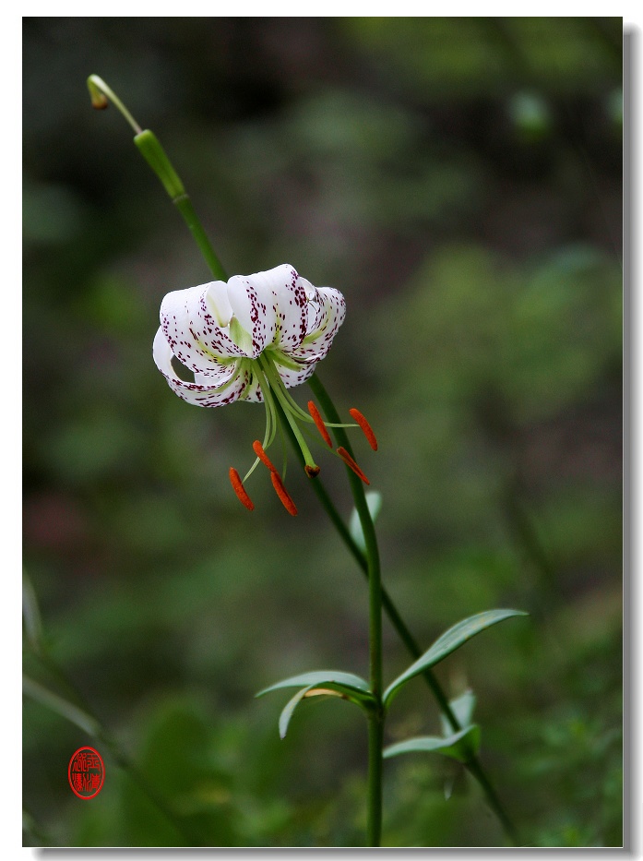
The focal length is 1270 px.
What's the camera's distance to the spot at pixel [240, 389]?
388 mm
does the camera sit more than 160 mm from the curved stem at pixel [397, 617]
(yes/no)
yes
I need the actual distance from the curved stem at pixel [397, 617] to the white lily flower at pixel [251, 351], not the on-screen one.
91 mm
